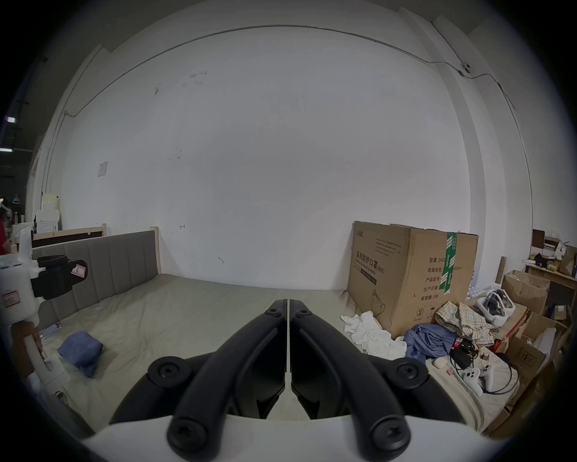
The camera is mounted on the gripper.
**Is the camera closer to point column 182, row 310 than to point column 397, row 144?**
Yes.

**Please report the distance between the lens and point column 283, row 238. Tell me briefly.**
114.7cm from the camera.

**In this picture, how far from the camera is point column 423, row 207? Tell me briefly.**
It's about 110.2cm away.

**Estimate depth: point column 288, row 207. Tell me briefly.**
About 112.8cm.

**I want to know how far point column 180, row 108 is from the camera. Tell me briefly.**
Its depth is about 105.8cm.

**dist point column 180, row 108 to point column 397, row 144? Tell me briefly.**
That's roughly 186.6cm.

